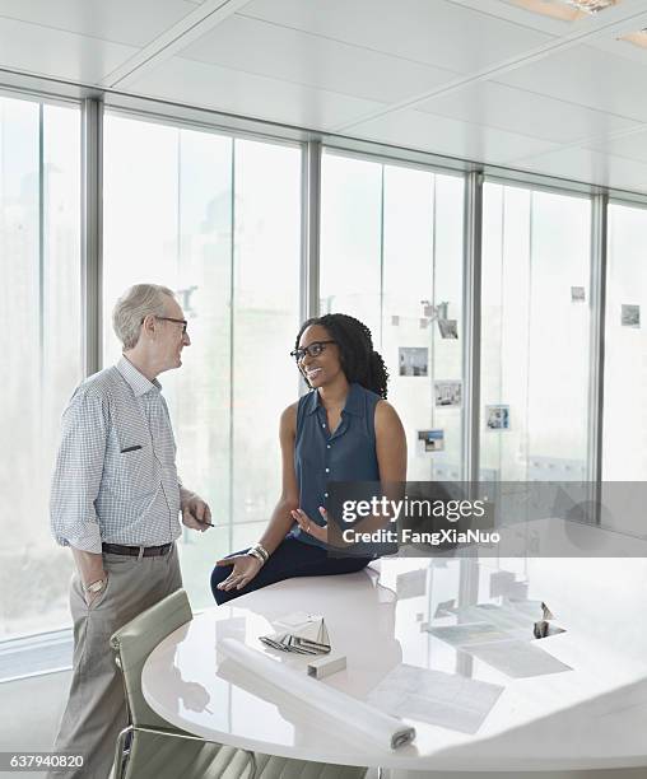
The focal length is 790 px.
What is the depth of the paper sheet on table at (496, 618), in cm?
219.9
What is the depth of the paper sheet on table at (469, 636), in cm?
206.2
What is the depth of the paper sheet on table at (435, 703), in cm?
167.7
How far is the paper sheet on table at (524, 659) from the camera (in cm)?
189.9
